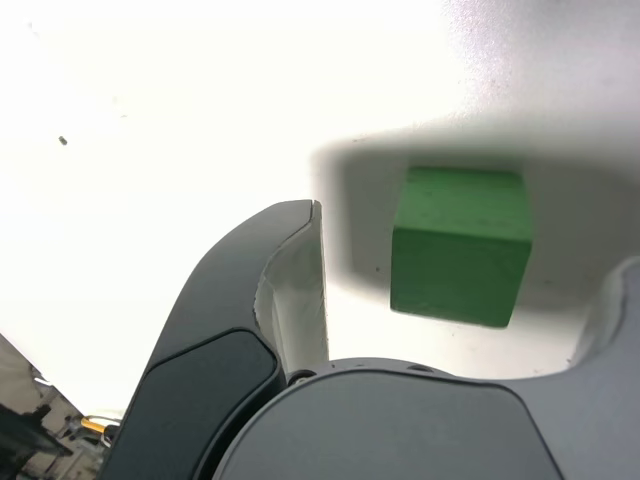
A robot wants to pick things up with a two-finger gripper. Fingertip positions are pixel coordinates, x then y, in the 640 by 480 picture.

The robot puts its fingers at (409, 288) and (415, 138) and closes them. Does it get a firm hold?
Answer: Yes

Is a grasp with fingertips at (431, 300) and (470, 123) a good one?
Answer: Yes

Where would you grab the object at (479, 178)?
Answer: [[373, 220], [546, 237]]

